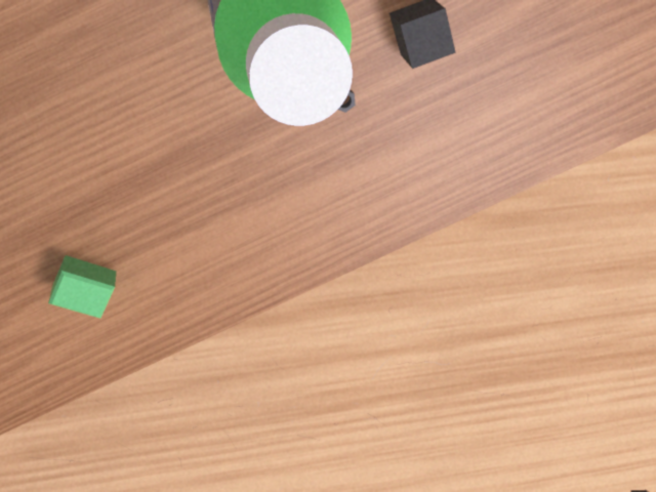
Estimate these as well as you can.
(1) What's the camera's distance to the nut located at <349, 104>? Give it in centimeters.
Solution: 35.9 centimeters
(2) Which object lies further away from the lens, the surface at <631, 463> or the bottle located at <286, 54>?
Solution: the surface at <631, 463>
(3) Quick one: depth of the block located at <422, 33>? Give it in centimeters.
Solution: 33.0 centimeters
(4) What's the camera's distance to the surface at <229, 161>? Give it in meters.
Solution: 0.367 meters
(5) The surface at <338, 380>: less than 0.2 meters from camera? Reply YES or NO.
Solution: NO
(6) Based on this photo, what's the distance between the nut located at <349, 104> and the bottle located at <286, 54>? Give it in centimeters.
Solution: 13.9 centimeters
